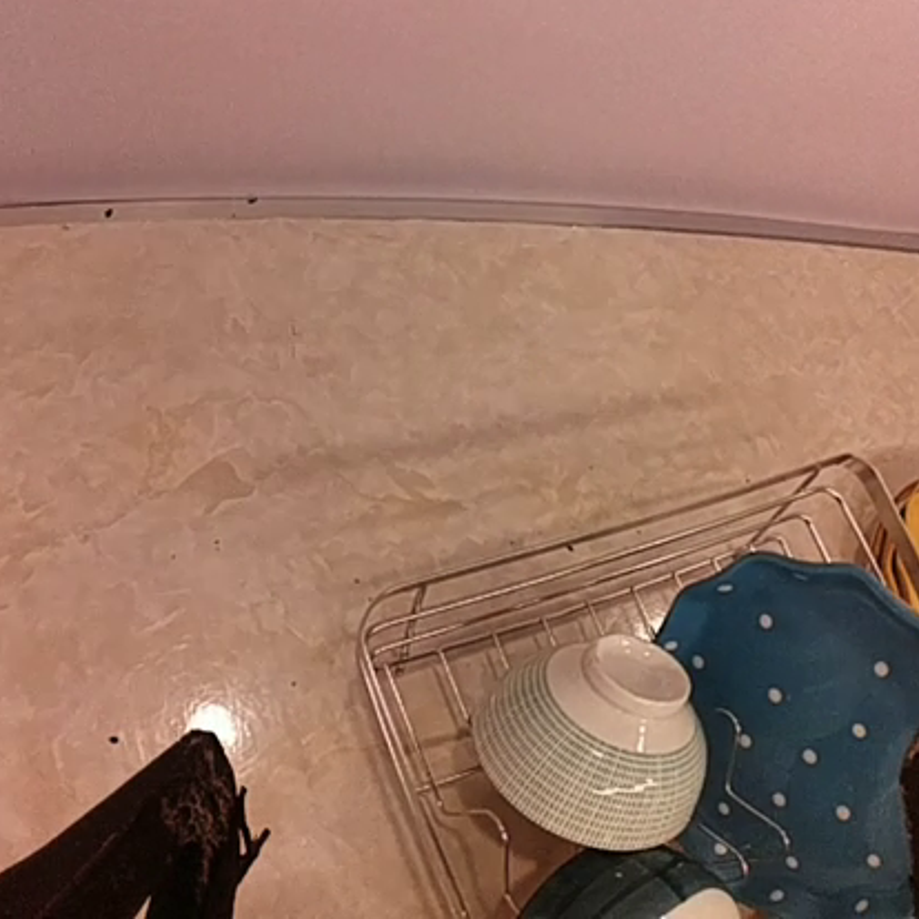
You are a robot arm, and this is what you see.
Which half of the photo could you skip when looking for the part of the blue plate seen at (817, 675), left or right? Answer: Left.
Where would you grab the blue plate seen at (817, 675), its left or right side, to pull it out toward the nearest side edge of the image? Answer: Right.
